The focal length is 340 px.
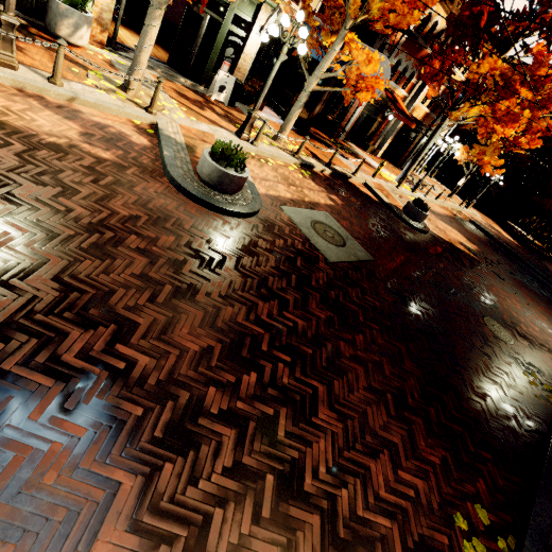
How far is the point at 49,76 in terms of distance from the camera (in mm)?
6782

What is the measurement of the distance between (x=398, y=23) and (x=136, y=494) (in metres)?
12.7

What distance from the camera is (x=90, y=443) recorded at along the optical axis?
9.17ft

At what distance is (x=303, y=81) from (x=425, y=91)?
10958 mm

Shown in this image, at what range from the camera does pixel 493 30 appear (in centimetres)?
1594

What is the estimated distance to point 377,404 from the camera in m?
4.80

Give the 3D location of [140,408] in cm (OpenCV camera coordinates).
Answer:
(-123, 119, 318)

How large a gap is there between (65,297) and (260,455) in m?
2.57

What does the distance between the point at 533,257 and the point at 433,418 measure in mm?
28944

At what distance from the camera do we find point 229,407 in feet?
11.9

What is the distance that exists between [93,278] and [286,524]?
3.20 meters

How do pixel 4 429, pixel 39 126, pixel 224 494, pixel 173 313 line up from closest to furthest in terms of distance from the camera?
pixel 4 429, pixel 224 494, pixel 173 313, pixel 39 126

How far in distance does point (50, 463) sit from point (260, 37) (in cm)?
1388

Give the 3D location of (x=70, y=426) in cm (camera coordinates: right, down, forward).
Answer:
(-164, 119, 281)

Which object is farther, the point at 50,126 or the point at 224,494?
the point at 50,126

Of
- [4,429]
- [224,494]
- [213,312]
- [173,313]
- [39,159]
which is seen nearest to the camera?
[4,429]

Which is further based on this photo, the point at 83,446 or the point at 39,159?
the point at 39,159

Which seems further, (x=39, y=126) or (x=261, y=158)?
(x=261, y=158)

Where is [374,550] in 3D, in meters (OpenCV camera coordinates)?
(0.93, 2.57, 3.30)

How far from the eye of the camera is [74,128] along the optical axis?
6203 millimetres

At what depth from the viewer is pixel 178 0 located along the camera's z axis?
22.7 m

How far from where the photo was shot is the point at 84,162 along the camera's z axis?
556 centimetres

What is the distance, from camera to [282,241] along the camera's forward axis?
703 centimetres
